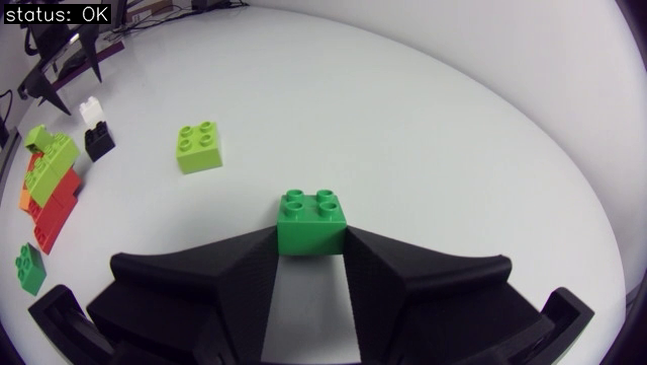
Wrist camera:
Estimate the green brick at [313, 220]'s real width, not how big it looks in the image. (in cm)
It's about 3.2 cm across.
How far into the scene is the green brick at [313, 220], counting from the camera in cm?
Depth: 10.5 cm.
